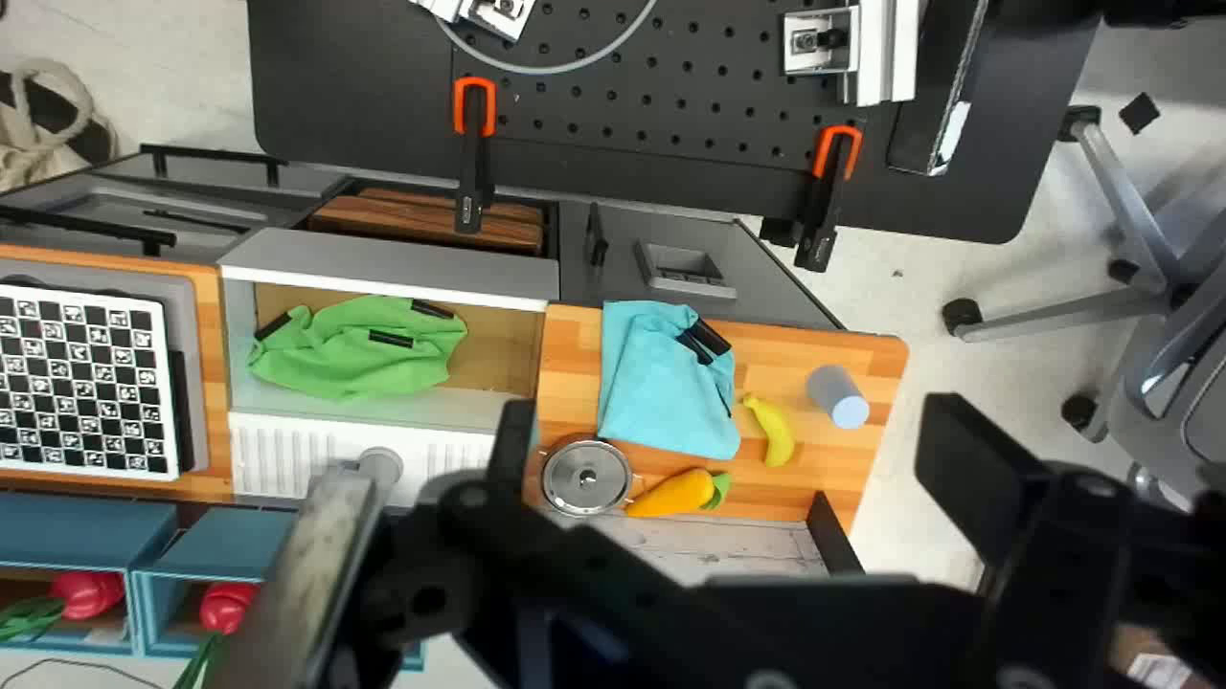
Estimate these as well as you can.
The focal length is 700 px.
Suppose the lid at (585, 477) gets packed so it sits right over the banana at (772, 419). In the photo, does the lid at (585, 477) move right or left? right
Suppose someone at the camera is told the lid at (585, 477) is leftward of the banana at (772, 419). Were they told the truth? yes
